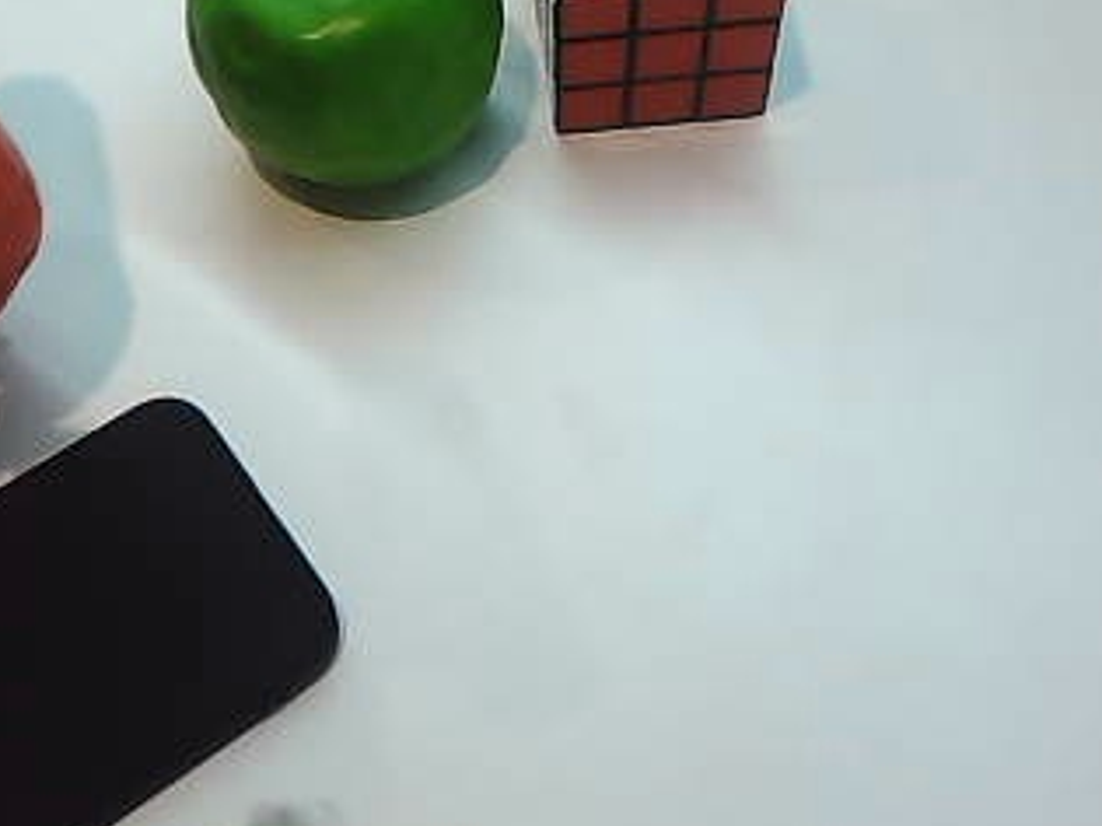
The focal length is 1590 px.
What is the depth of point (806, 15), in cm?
44.9
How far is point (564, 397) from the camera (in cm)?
38.8
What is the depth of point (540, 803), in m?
0.336
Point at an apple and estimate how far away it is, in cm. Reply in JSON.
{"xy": [344, 8], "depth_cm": 37.3}
